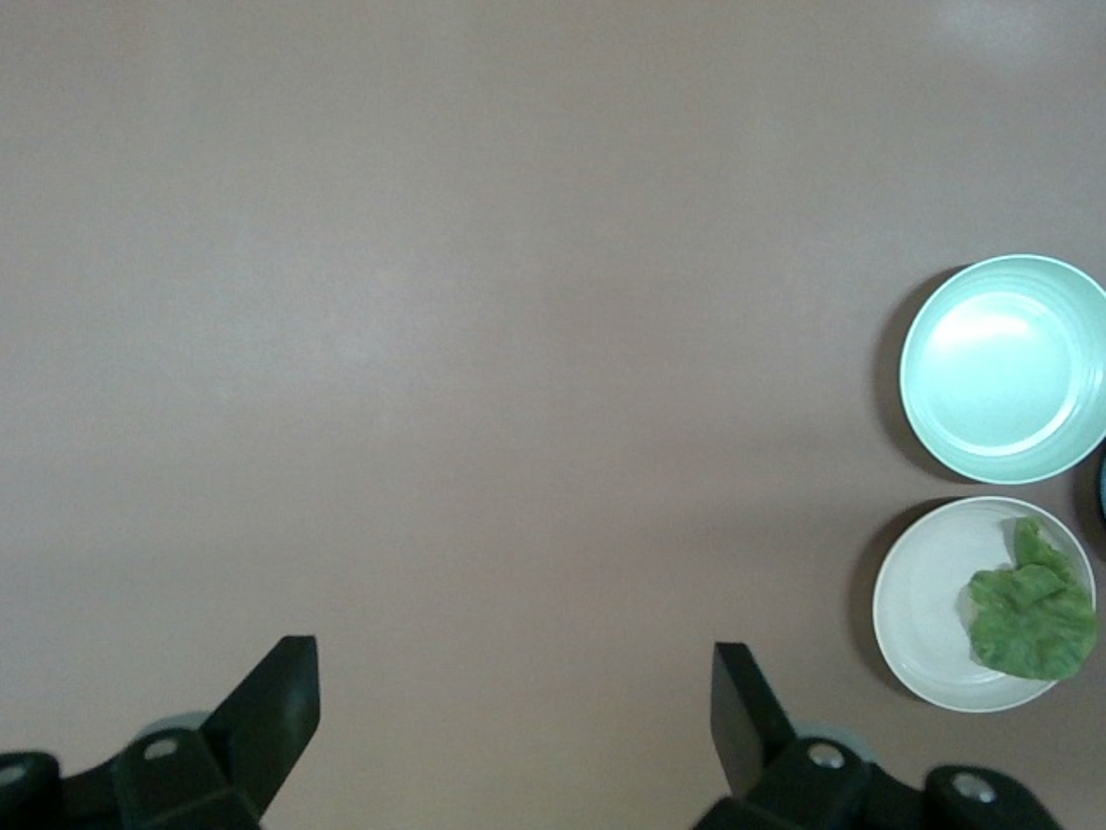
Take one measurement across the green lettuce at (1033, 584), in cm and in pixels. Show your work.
Physical size ≈ 14.5 cm
Edge pixels: (1033, 519), (1033, 678)
Apparent size = 678 − 519 = 159 px
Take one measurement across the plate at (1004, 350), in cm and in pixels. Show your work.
Physical size ≈ 19.7 cm
Edge pixels: (1003, 256), (1003, 483)
Apparent size = 483 − 256 = 227 px
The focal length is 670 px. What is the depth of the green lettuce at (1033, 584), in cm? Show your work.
Depth = focal length × physical size ÷ apparent size = 670 × 14.5 ÷ 159 = 61.1 cm
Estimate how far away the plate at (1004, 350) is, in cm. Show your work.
Depth = focal length × physical size ÷ apparent size = 670 × 19.7 ÷ 227 = 58.1 cm
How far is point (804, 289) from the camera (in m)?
0.591
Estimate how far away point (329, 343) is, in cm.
59.3
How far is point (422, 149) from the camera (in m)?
0.580
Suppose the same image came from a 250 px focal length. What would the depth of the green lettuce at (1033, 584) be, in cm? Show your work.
Depth = focal length × physical size ÷ apparent size = 250 × 14.5 ÷ 159 = 22.8 cm
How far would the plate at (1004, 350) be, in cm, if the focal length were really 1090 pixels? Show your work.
Depth = focal length × physical size ÷ apparent size = 1090 × 19.7 ÷ 227 = 94.6 cm
